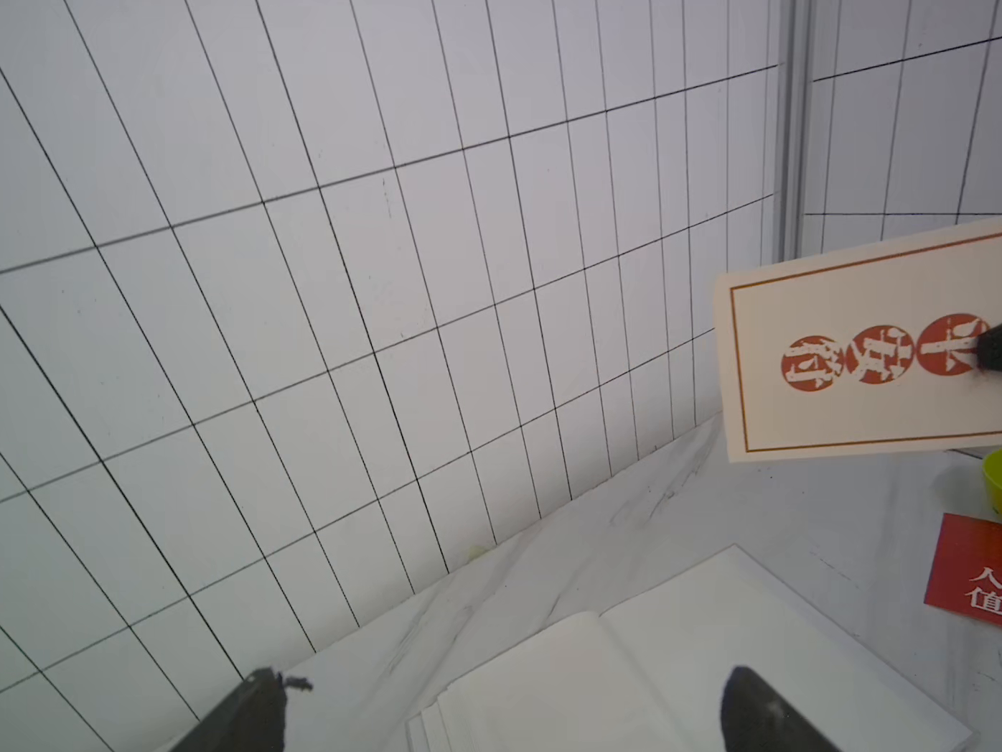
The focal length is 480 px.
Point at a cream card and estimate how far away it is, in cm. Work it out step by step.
Location: (848, 331)
Opposite edges: (903, 238), (921, 449)
Size in the image = √((921 - 903)² + (449 - 238)²) = 212 px
Real size ≈ 9.5 cm
Distance from the camera = focal length · real size / size in the image = 480 · 9.5 / 212 = 21.5 cm
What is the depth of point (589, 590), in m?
0.55
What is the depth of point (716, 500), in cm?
62.6
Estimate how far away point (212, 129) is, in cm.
41.6
